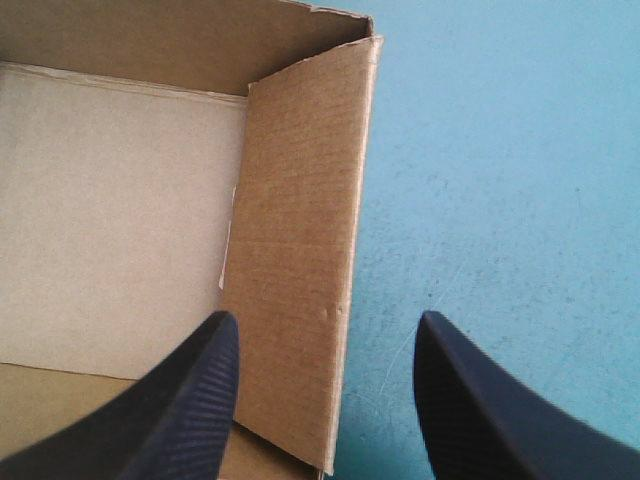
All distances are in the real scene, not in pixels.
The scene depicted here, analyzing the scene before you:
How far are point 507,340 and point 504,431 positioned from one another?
25.0 centimetres

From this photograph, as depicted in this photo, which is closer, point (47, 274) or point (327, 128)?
point (327, 128)

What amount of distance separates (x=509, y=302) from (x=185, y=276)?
19.7 centimetres

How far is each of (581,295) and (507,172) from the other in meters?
0.088

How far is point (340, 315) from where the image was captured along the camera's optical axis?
0.189 m

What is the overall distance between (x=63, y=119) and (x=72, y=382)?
15.3cm

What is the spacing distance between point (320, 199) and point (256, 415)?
101mm

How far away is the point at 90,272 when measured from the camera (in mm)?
293

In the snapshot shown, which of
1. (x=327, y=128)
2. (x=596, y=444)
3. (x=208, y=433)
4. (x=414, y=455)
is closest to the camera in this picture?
(x=596, y=444)

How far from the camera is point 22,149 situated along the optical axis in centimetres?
29.8

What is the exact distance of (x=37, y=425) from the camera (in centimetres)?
21.6

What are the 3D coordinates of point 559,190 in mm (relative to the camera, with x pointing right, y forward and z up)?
(152, 314, 17)

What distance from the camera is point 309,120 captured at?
9.02 inches

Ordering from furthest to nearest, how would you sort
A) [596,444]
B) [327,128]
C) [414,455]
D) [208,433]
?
[414,455] → [327,128] → [208,433] → [596,444]

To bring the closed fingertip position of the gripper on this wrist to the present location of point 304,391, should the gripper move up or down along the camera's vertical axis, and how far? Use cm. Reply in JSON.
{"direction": "down", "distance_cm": 3.7}

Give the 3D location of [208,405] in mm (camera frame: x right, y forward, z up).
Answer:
(-21, 95, -36)

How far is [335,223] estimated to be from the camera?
201 millimetres

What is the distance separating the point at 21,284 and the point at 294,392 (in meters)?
0.188

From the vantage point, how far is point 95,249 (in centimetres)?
29.4

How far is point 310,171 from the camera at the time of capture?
223 mm

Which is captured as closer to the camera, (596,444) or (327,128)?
(596,444)

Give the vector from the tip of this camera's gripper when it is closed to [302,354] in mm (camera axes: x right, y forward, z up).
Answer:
(-8, 80, -24)

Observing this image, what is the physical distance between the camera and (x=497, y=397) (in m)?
0.081

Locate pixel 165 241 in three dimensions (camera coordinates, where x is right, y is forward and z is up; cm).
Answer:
(-9.2, 29.7, -1.5)

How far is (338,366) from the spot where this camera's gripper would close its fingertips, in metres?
0.069

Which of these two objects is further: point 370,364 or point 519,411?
point 370,364

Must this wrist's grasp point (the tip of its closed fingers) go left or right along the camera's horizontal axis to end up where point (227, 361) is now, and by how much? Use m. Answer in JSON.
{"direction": "left", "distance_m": 0.021}
